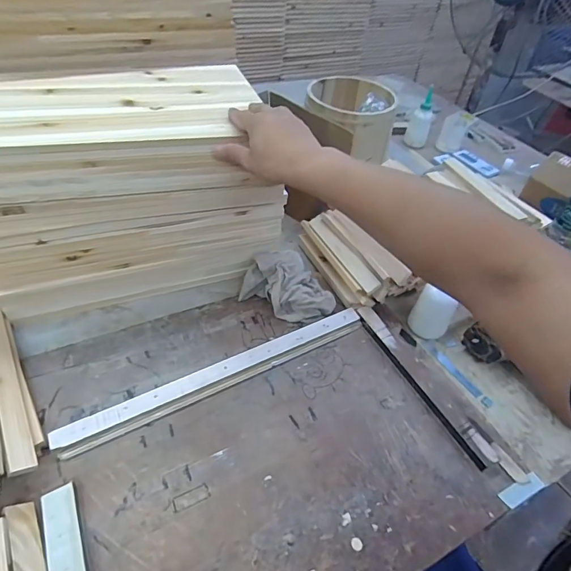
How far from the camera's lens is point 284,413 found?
0.55 metres

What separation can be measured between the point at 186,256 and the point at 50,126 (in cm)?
25.0

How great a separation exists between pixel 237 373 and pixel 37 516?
27.0cm

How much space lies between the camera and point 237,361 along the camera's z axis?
58.1cm

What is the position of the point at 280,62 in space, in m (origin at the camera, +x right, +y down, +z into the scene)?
(-0.023, -0.971, 1.770)

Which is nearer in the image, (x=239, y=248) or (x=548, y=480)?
(x=548, y=480)

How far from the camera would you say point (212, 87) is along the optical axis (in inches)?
23.92

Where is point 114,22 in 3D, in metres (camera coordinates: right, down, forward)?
(-0.260, -0.399, 0.618)

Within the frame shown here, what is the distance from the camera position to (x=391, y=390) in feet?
1.93

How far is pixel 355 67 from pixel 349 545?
2.07m

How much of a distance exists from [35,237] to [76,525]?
0.35 meters

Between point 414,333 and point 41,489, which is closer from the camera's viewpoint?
point 41,489

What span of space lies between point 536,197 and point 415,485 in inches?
28.06

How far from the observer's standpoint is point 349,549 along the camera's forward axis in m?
0.44

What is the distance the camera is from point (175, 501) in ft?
1.51

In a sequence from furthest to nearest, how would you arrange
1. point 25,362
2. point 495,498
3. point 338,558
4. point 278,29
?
point 278,29, point 25,362, point 495,498, point 338,558

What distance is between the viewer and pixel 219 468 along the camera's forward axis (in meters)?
0.49

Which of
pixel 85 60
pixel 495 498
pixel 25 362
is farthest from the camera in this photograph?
pixel 85 60

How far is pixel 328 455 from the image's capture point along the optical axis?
1.672ft

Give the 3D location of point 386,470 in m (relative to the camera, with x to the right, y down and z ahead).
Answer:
(0.125, 0.230, 0.504)

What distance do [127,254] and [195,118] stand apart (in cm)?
22.4

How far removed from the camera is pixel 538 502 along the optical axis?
1058mm

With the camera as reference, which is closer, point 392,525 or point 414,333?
point 392,525
